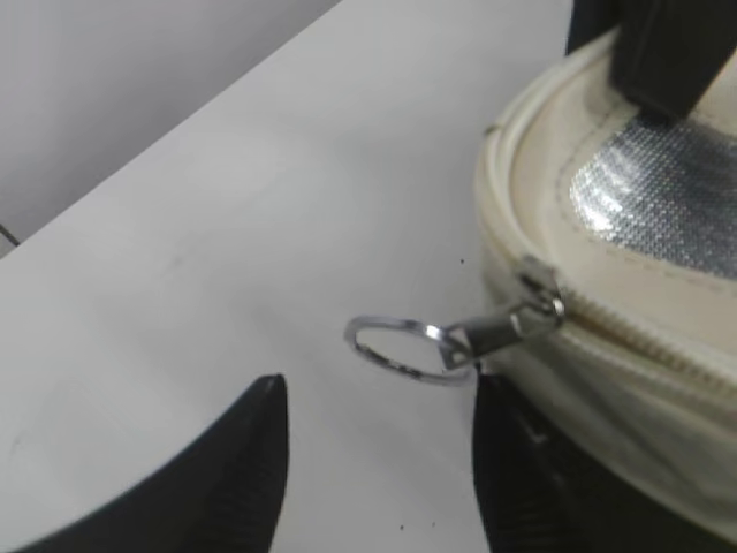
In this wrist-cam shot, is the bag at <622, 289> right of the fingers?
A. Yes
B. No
A.
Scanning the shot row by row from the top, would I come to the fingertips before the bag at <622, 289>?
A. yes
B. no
B.
